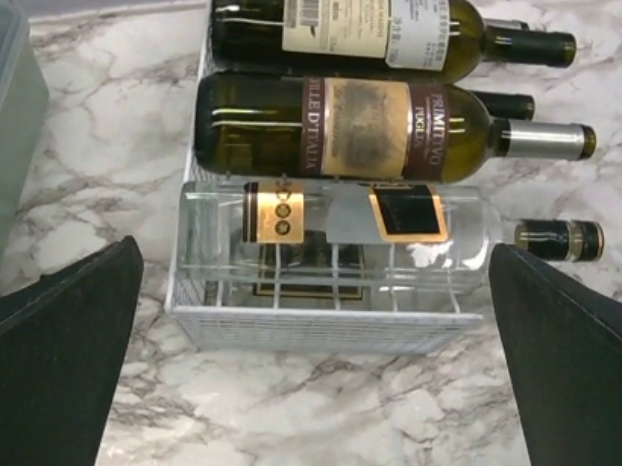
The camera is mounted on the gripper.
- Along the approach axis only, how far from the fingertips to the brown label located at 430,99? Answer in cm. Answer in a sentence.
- The axial distance from the jaws to the brown label located at 430,99 is 22.6 cm.
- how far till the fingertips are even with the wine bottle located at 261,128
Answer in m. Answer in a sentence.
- Counting only the direction the gripper points, the wine bottle located at 261,128 is ahead of the jaw tips by 0.202 m.
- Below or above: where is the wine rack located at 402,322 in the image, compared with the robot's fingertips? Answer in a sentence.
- The wine rack located at 402,322 appears below the robot's fingertips in the image.
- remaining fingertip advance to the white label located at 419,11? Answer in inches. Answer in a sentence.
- Measured along the approach axis, the fingertips are short of the white label located at 419,11 by 11.9 in.
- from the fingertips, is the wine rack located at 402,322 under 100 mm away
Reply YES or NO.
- NO.
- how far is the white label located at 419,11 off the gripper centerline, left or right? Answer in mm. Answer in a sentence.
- The left/right gap between the gripper fingers and the white label located at 419,11 measures 65 mm right.
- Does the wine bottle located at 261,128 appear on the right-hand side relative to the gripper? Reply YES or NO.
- NO.
